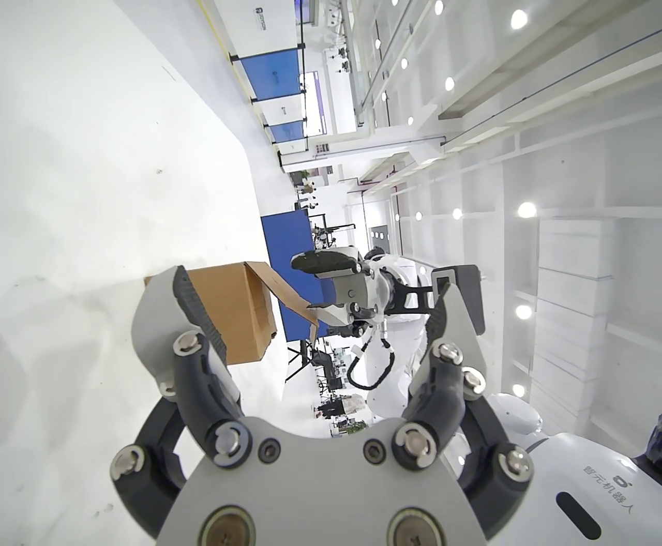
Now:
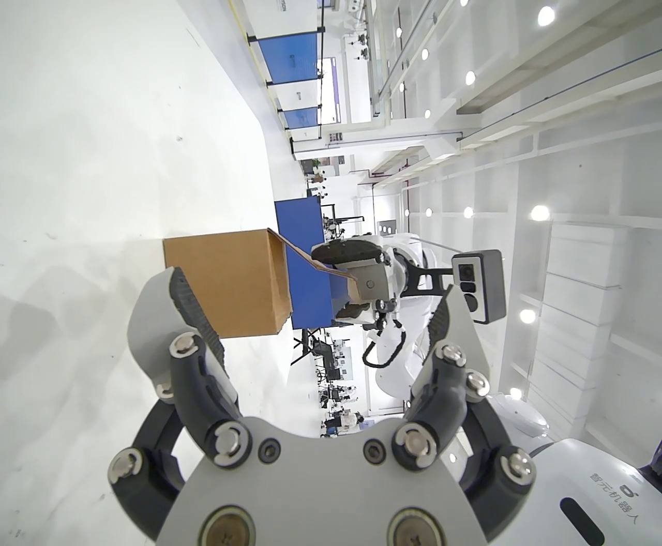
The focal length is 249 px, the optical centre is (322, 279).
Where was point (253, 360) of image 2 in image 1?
[245, 376]
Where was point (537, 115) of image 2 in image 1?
[517, 115]
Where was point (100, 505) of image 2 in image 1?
[96, 520]
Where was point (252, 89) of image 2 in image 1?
[236, 107]
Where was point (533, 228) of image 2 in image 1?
[521, 225]
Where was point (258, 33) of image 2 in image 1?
[240, 53]
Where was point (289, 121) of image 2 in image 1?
[276, 135]
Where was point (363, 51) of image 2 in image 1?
[344, 64]
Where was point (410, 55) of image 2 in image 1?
[390, 65]
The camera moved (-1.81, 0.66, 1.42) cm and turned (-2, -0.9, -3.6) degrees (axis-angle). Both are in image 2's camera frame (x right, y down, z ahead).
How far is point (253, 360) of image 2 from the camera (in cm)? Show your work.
Match in image 1: (245, 376)
Lens distortion: small
Without the rotation = (245, 376) rotated by (2, 0.9, 3.6) degrees = (245, 361)
Parallax in x = 245 - 253 = -8 px, too small to triangulate
Depth: about 36.4 cm
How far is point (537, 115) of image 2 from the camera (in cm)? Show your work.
Match in image 1: (517, 115)
Lens distortion: too large to triangulate
Depth: about 362.7 cm
